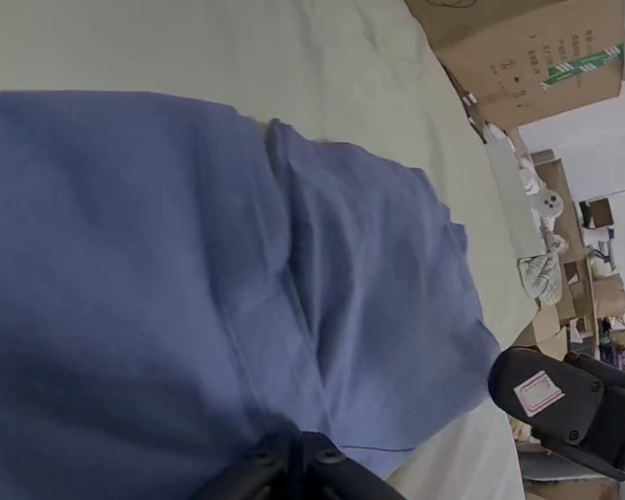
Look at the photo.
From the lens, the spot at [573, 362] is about 131 mm away.
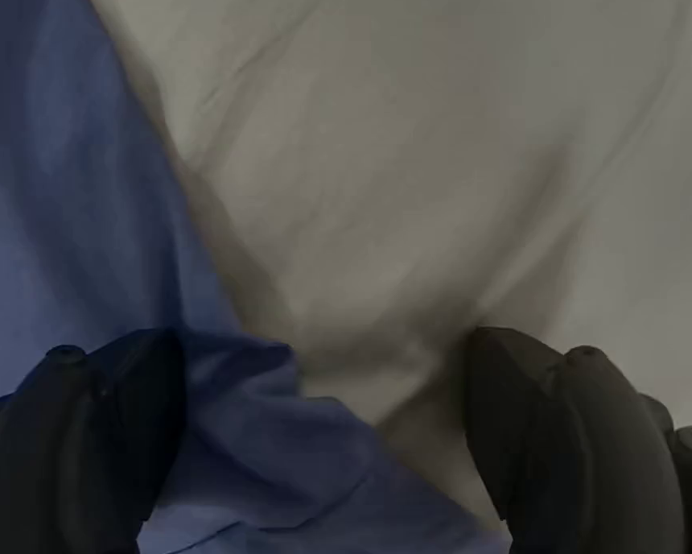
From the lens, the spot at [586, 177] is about 102 mm away.
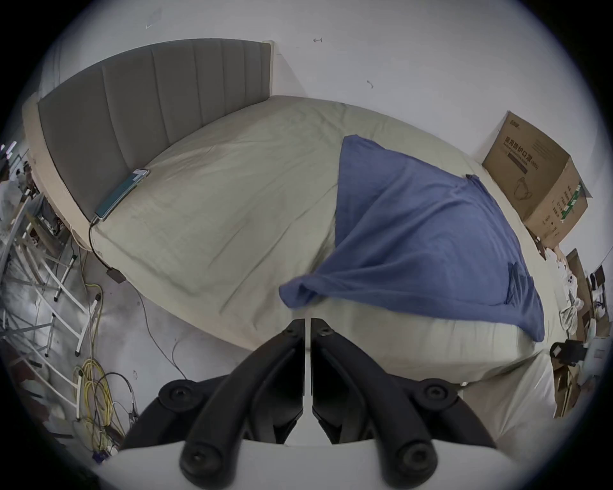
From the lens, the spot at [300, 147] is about 393 mm away.
